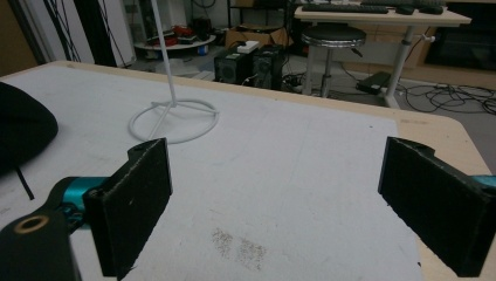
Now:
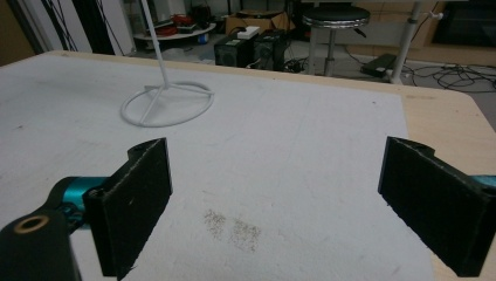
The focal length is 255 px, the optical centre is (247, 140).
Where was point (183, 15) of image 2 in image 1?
[184, 27]
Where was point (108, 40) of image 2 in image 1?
[110, 49]
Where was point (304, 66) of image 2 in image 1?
[302, 81]
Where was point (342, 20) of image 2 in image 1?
[339, 40]
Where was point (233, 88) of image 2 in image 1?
[237, 107]
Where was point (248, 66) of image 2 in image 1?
[247, 79]
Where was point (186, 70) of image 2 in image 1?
[191, 87]
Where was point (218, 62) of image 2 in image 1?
[217, 74]
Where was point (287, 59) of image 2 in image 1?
[285, 73]
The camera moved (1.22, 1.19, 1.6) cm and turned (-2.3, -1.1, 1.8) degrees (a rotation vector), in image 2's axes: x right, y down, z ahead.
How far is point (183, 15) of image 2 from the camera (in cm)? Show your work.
In image 1: (184, 27)
Lens distortion: small
Without the rotation = (184, 27) rotated by (2.3, 1.1, -1.8) degrees = (184, 17)
Disparity in y = 17 - 15 = 2 px, too small to triangulate
Depth ~ 287.1 cm
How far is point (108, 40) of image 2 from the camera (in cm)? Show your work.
In image 1: (110, 49)
Lens distortion: small
Without the rotation = (110, 49) rotated by (2.3, 1.1, -1.8) degrees = (111, 43)
Disparity in x = 111 - 108 = 3 px, too small to triangulate
Depth ~ 128.3 cm
